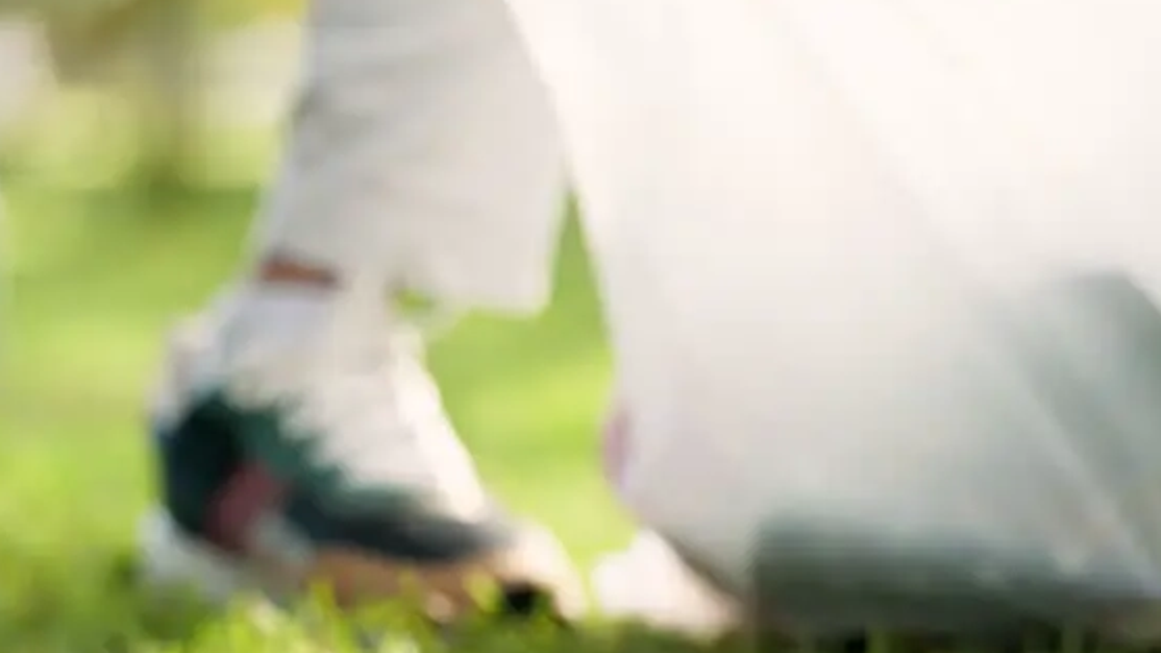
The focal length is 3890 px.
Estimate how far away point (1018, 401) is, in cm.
177.3
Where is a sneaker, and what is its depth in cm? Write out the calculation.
Pixel: (328, 470)
Edges: (169, 378), (574, 608)
Size in the image = √((574 - 169)² + (608 - 378)²) = 466 px
True size ≈ 25.0 cm
Depth = focal length · true size / size in the image = 3890 · 25.0 / 466 = 208.7 cm
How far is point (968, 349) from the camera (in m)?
1.77
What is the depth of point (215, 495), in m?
2.12
